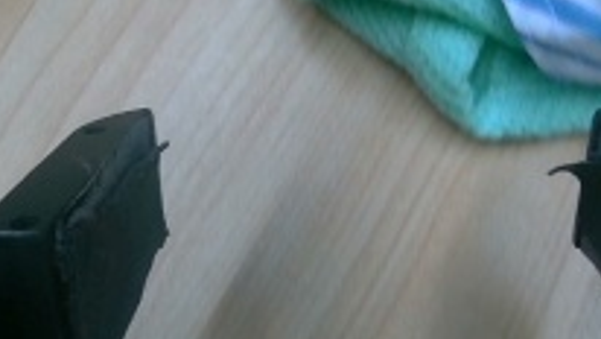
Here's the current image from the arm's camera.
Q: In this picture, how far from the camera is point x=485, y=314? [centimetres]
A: Point x=485, y=314 sits about 11.7 centimetres away.
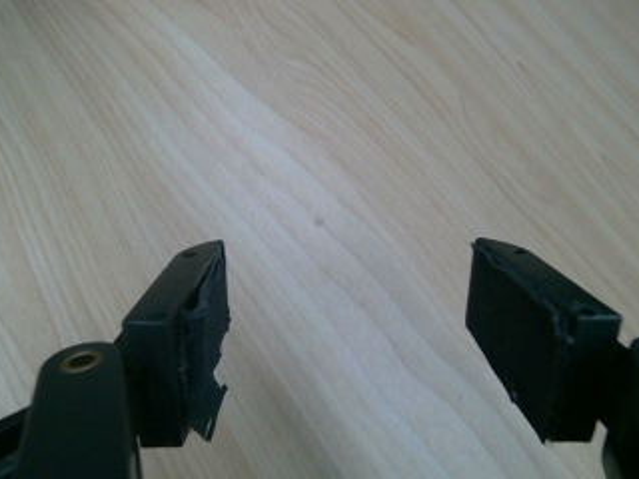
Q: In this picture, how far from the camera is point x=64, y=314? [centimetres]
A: Point x=64, y=314 sits about 14.7 centimetres away.
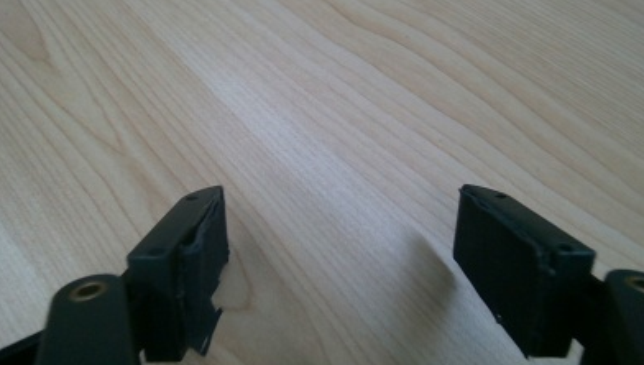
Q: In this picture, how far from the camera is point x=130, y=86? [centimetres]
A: Point x=130, y=86 sits about 13.0 centimetres away.
